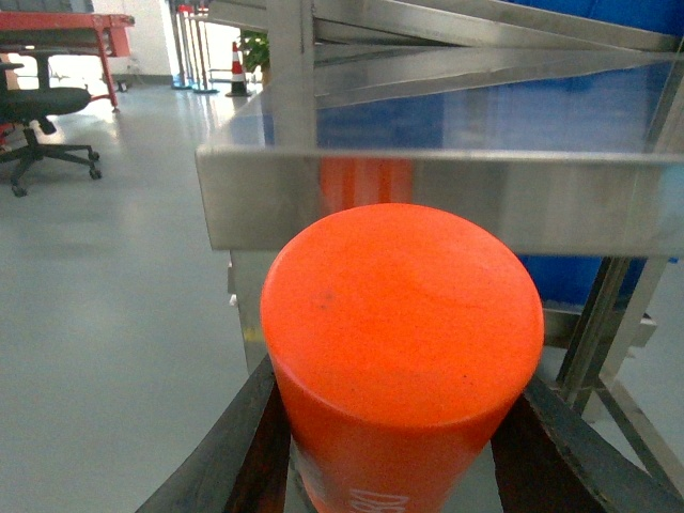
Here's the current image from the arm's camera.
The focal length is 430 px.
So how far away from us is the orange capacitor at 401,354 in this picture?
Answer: 0.066 meters
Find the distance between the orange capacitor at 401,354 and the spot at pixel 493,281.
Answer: 0.019 meters
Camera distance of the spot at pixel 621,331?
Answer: 0.833 meters
